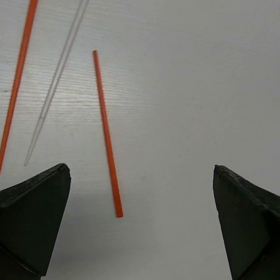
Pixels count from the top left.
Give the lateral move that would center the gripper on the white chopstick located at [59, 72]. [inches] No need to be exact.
left by 4 in
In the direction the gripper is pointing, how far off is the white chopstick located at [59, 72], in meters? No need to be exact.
0.14 m
